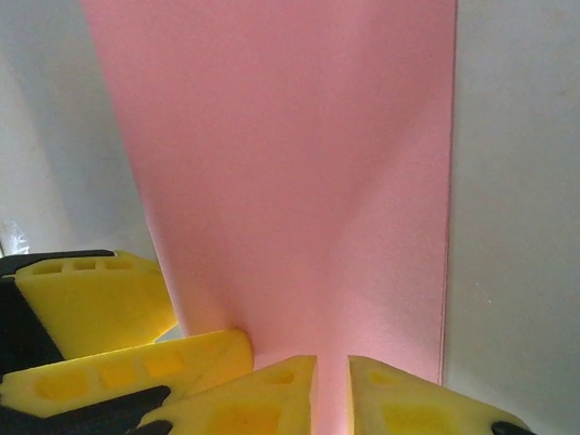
**Question:** How much should the claw move across and up or down to aim at the pink paper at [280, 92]? Use meters.
**Answer:** Slide 0.01 m left and 0.06 m up.

**Question:** Question for the scene: gripper goes 0.07 m ahead in its facing direction — is the pink paper still beyond it? Yes or no?
**Answer:** no

